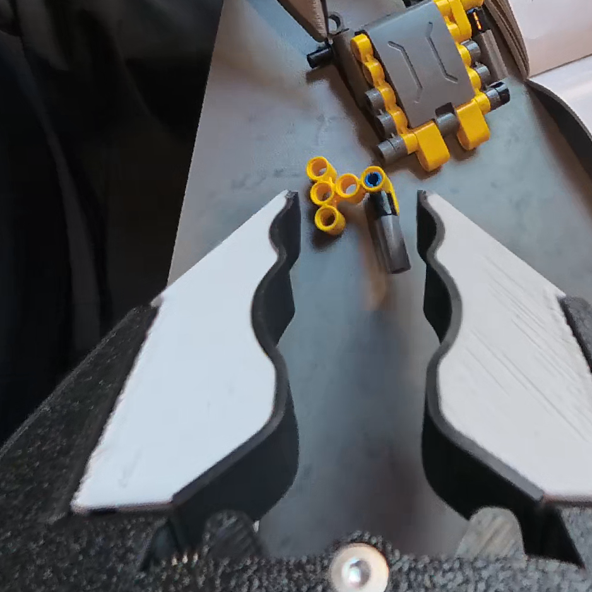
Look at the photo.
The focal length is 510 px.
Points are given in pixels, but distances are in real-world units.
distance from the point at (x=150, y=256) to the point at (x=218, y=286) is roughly 19 cm
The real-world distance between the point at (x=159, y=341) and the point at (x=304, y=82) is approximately 12 cm.
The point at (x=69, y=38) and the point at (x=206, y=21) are 7 cm apart.
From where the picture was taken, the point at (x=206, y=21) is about 29 cm away.
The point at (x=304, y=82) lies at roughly 17 cm from the camera.
